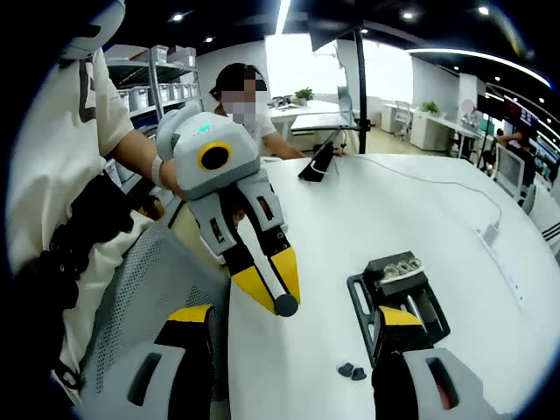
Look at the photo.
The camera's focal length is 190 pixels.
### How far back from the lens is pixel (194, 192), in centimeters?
It's 14.6cm away.

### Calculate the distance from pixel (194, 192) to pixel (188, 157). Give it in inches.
Somewhere around 1.5in.

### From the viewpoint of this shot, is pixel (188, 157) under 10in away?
yes

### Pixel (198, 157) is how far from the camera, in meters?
Looks like 0.120m.

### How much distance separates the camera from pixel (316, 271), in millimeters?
Its depth is about 292mm.

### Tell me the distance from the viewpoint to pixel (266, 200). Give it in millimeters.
Roughly 165mm from the viewpoint.

